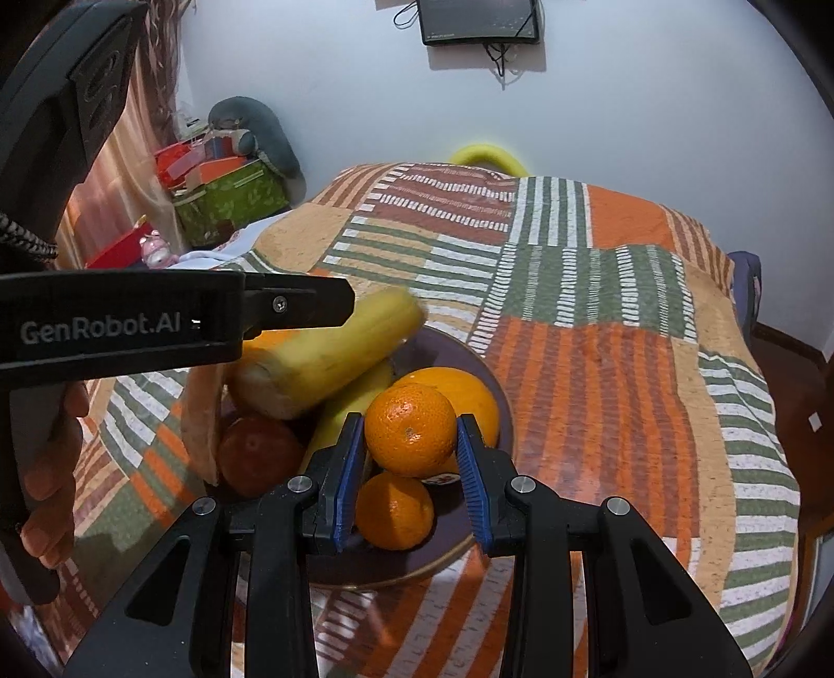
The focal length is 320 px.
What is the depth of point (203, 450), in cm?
14.1
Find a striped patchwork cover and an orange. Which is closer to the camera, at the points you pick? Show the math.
Striped patchwork cover: at (595, 302), depth ≈ 26.2 cm
Orange: at (409, 422), depth ≈ 10.3 cm
Depths: 10.3 < 26.2
Closer: orange
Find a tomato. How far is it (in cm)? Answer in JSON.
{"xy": [259, 452], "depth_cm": 14.1}
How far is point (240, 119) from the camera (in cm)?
105.5
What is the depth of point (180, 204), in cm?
116.8
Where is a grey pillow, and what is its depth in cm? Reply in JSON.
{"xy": [238, 111], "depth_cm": 103.5}
